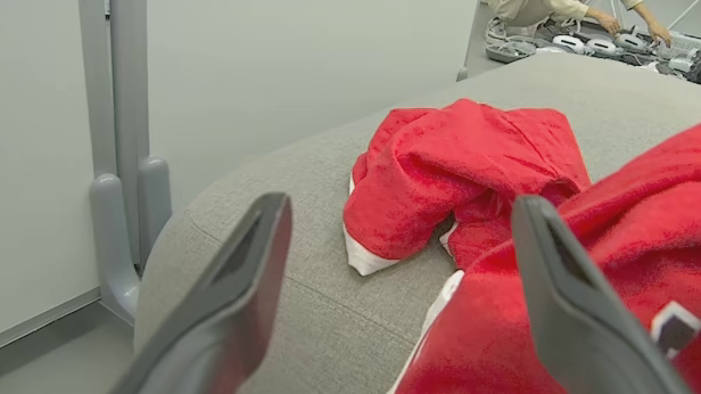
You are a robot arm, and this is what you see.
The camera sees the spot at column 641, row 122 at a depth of 0.711 metres.
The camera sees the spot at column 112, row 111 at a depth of 0.680 metres.
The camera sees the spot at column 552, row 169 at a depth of 0.366 metres.
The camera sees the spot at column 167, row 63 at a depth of 0.721 metres.
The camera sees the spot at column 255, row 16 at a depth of 0.806 metres.
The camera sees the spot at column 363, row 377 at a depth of 0.365 metres.
